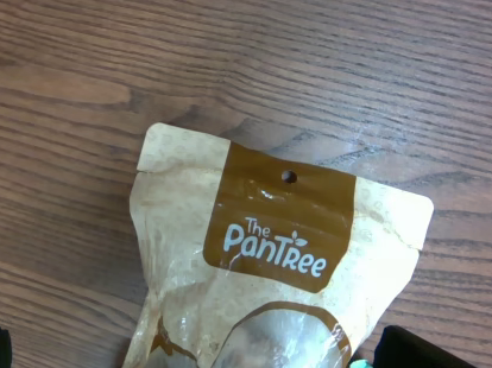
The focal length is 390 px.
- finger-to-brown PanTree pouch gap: 9.9 centimetres
